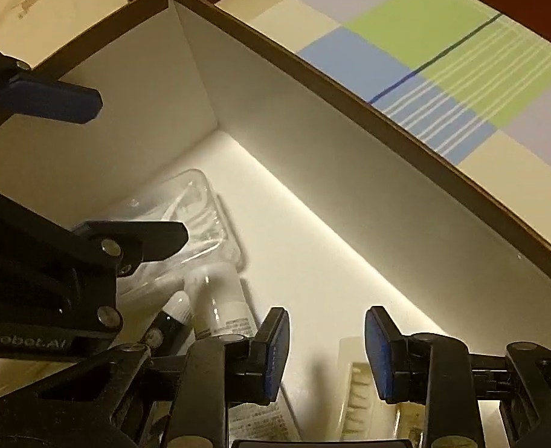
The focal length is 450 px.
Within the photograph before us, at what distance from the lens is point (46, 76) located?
176mm

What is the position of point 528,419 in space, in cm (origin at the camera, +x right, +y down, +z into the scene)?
(4.0, 3.3, 6.0)

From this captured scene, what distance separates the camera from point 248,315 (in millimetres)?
225

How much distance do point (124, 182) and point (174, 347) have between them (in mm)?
106

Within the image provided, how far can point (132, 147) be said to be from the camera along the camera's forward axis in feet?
0.823

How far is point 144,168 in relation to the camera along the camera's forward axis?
0.881ft

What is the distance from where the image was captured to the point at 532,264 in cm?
11.0

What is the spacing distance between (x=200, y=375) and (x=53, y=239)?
0.206 feet

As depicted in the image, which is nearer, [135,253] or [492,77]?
[135,253]

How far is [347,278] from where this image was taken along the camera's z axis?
8.89 inches

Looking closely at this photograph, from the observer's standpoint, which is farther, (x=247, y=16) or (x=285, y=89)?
(x=247, y=16)

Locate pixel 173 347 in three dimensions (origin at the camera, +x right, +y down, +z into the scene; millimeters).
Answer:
(-53, 63, 220)

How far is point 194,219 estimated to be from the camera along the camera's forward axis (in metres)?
0.254

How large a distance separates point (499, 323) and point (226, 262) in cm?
14.2

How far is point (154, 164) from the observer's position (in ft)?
0.892

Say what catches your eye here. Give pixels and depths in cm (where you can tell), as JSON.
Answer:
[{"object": "clear case", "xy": [195, 214]}, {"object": "white bottle", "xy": [225, 305], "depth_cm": 22.8}]

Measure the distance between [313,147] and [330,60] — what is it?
14.8cm

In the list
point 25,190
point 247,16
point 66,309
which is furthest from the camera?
point 247,16
